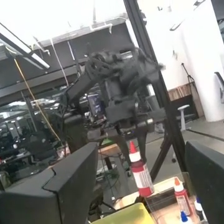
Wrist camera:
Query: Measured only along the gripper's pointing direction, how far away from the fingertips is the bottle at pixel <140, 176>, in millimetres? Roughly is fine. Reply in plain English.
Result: Estimated 268 millimeters.
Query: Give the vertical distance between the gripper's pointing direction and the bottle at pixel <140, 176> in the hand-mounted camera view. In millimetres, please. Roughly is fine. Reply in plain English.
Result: You need 221 millimeters down.
